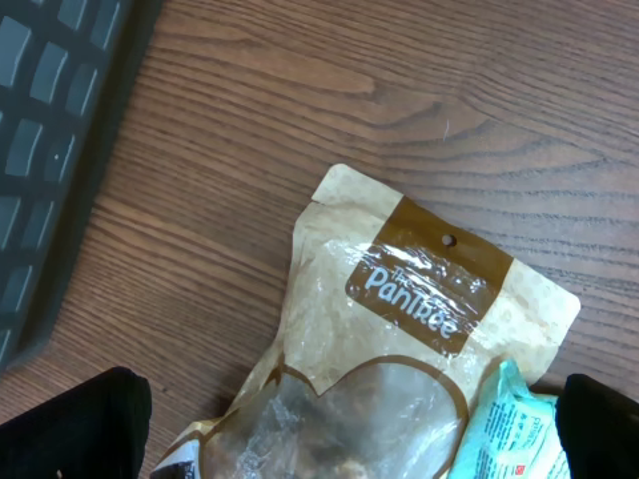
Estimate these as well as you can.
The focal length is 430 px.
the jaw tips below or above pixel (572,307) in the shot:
Below.
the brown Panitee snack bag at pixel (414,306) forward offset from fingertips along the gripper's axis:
11.6 centimetres.
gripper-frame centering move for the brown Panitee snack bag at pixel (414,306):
3.5 centimetres right / 5.7 centimetres down.
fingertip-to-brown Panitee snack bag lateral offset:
3.5 centimetres right.
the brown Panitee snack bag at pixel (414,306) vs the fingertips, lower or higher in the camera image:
Higher.
